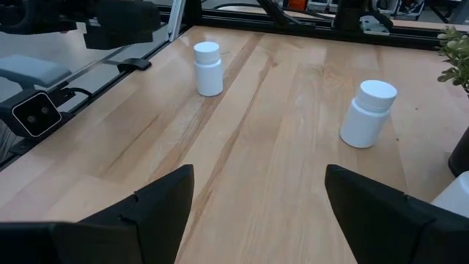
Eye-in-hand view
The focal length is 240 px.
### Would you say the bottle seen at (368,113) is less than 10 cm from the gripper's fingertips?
no

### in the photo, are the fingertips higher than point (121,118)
no

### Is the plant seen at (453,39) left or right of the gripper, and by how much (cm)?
16.7 cm to the right

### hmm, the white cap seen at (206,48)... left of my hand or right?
left

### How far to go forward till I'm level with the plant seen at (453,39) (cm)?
11.3 cm

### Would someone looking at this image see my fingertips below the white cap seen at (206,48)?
yes

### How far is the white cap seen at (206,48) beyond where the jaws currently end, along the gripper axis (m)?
0.247 m

